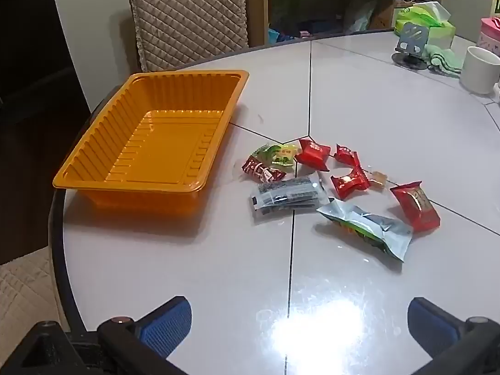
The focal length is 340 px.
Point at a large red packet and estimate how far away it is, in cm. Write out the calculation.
Pixel: (416, 206)
Endpoints: (404, 184), (429, 232)
Apparent span = sqrt((429 - 404)**2 + (232 - 184)**2) = 54 px
True span ~ 6.7 cm
Distance = focal length * true span / apparent span = 340 * 6.7 / 54 = 42.2 cm
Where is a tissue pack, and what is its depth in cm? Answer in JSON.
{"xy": [427, 19], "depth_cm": 71.3}
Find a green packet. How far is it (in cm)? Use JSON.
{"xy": [270, 151], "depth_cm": 45.2}
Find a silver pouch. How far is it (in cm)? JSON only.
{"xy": [365, 227], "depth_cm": 37.5}
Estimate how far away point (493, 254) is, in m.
0.386
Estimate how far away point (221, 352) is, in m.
0.307
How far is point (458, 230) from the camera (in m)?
0.408
